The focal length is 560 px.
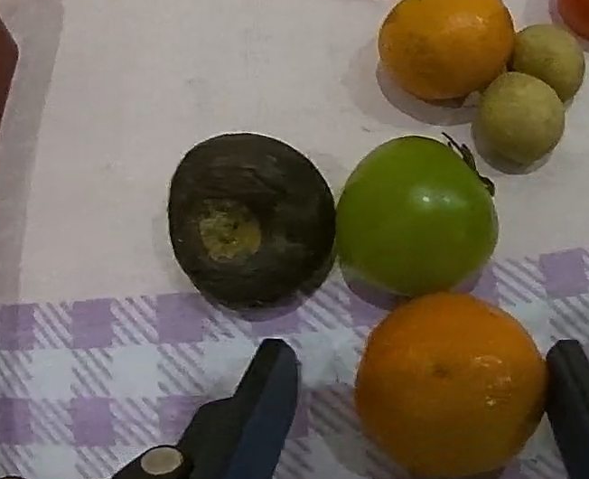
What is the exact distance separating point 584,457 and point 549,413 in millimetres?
24

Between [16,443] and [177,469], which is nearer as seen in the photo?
[177,469]

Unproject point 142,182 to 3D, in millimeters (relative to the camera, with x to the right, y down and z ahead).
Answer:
(-45, -16, 159)

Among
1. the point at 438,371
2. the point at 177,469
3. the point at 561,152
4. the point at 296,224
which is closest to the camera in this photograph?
the point at 177,469

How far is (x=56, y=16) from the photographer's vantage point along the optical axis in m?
0.19

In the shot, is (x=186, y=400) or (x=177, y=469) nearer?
(x=177, y=469)

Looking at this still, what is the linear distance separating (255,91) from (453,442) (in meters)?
0.12

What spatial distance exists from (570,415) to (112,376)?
0.362 feet

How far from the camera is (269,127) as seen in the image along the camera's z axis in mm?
161

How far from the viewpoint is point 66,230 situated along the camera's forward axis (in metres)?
0.16

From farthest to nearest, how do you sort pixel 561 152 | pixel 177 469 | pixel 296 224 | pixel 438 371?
pixel 561 152
pixel 296 224
pixel 438 371
pixel 177 469

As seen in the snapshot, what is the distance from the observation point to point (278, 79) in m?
0.17

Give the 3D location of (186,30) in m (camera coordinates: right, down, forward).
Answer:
(-0.039, -0.069, 0.178)

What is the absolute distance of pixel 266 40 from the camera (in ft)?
0.57

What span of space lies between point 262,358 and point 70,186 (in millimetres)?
88

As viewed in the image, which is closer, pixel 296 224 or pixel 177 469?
pixel 177 469

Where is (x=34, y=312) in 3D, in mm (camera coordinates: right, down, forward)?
(-76, 21, 148)

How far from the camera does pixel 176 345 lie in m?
0.14

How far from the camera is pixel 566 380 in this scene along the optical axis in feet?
0.31

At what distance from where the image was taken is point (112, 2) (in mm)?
187

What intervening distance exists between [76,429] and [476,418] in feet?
0.33

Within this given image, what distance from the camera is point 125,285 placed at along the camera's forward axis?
0.15 m

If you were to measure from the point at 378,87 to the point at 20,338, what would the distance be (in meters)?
0.13
